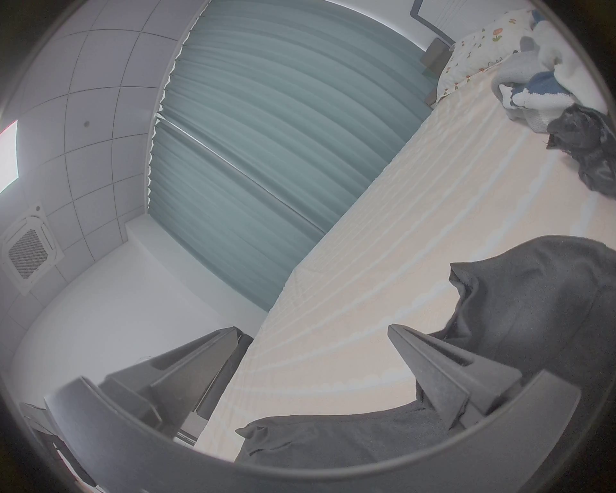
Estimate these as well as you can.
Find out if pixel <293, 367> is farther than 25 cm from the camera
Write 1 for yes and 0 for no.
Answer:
1
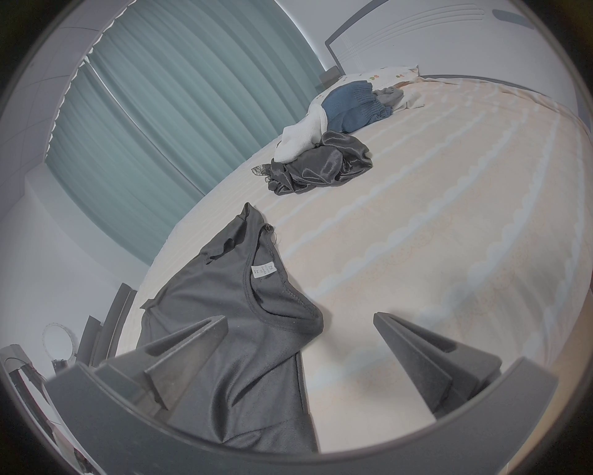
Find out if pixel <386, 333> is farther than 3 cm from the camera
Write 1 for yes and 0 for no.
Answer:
1
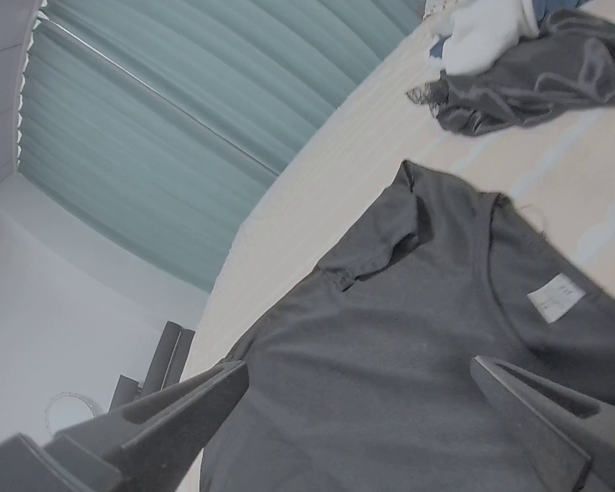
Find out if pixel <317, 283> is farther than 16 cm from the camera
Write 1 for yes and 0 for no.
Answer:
1
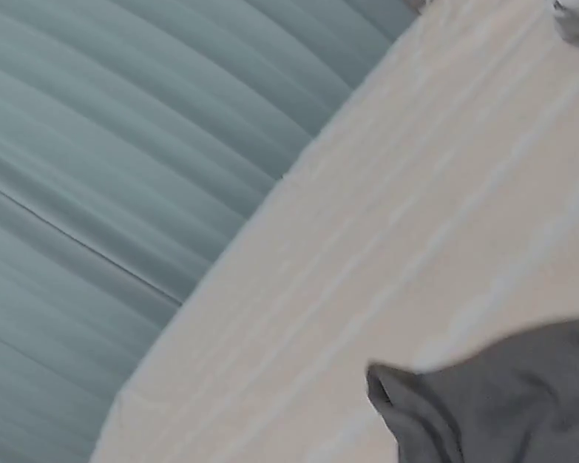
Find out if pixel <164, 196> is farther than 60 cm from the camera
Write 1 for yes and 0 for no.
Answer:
1
